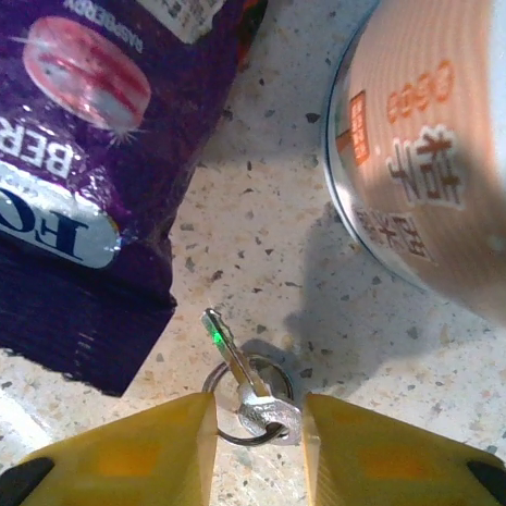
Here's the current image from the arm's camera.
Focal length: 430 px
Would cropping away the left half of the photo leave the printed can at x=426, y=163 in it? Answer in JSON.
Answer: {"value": "yes"}
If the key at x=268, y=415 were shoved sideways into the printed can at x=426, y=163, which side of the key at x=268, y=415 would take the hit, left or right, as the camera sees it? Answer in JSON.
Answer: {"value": "right"}
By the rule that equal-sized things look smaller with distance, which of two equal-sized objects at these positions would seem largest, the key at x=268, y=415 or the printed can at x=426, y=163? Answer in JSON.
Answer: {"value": "the printed can"}
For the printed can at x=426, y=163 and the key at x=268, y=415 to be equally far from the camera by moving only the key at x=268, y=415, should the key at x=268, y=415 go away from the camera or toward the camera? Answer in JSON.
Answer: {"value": "toward the camera"}
